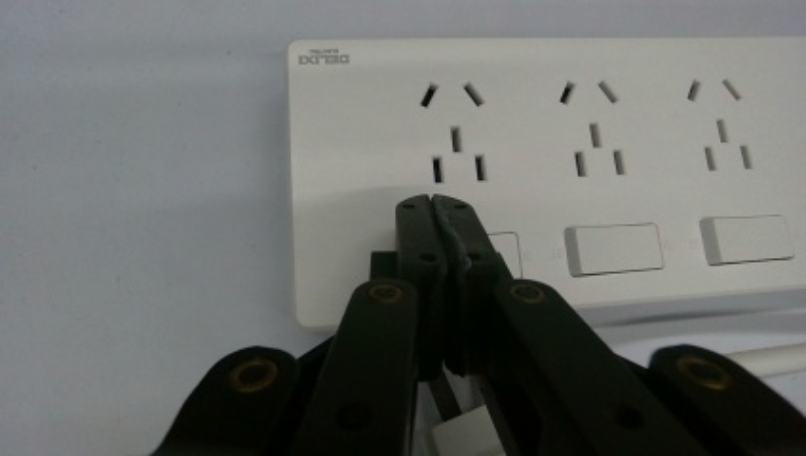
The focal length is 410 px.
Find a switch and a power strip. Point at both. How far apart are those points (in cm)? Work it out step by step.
Switch: pixel (611, 249), depth ≈ 11.8 cm
Power strip: pixel (616, 147), depth ≈ 12.5 cm
Offset in the image plane ≈ 3.1 cm
Depth offset = 12.5 - 11.8 = 0.7 cm
Distance = sqrt(offset in the image plane^2 + depth offset^2) = sqrt(3.1^2 + 0.7^2) = 3.2 cm
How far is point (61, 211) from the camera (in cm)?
12.8
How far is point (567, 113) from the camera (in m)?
0.125
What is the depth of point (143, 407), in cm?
12.1
